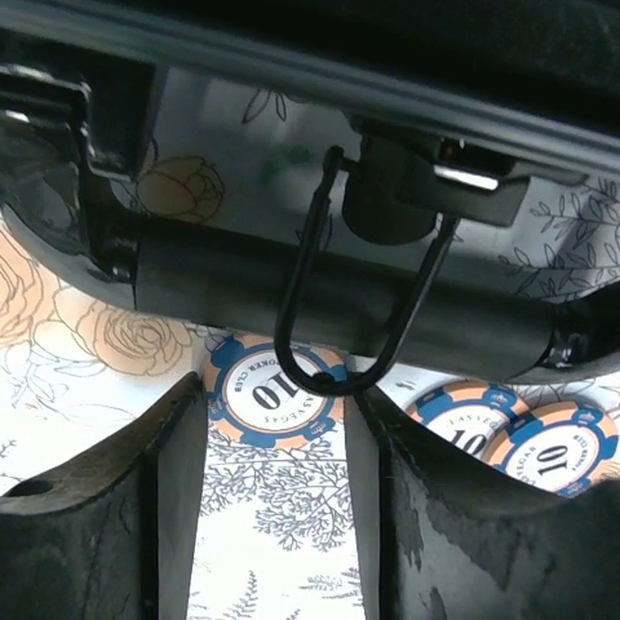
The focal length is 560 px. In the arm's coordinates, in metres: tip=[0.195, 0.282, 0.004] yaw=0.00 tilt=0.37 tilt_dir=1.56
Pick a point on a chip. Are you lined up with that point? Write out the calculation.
Chip: pixel (268, 413)
Where the gripper would land: (276, 384)
Offset right in the image ≈ -0.002 m
Offset up in the image ≈ -0.011 m
Image right, in the arm's axes = (cos(yaw), sin(yaw)) = (cos(0.00), sin(0.00)) = (1.000, 0.000)
Image up, in the arm's axes = (-sin(yaw), cos(yaw)) = (0.000, 1.000)
Move = offset right · image right + offset up · image up = -0.002 · (1.000, 0.000) + (-0.011) · (0.000, 1.000) = (-0.002, -0.011) m
Goal = tip + move = (0.195, 0.282) + (-0.002, -0.011) = (0.193, 0.271) m
Distance to move = √((-0.002)² + (-0.011)²) = 0.011 m
Lined up (within 0.02 m)? 0.011 < 0.02, so yes
